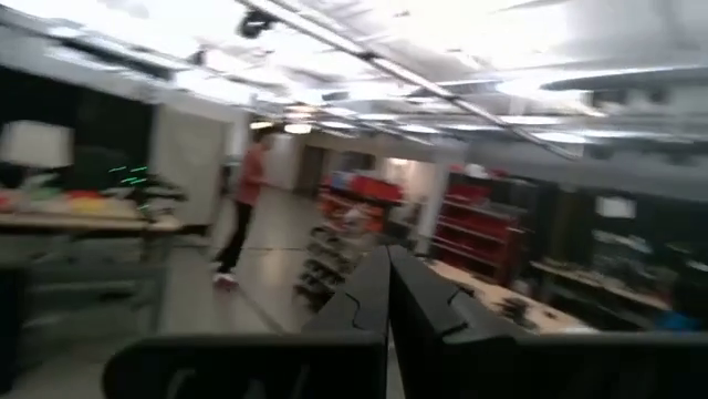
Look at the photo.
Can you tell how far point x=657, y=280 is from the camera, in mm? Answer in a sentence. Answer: Point x=657, y=280 sits 3915 mm from the camera.
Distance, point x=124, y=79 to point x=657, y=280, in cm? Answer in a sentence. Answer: Taking depth into account, point x=124, y=79 and point x=657, y=280 are 651.2 cm apart.
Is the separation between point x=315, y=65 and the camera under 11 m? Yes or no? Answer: Yes.
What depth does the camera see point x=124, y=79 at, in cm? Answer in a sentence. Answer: The range from the camera to point x=124, y=79 is 419.9 cm.
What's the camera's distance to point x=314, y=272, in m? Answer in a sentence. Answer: Point x=314, y=272 lies at roughly 3.783 m from the camera.
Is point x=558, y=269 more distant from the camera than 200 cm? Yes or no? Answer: Yes.
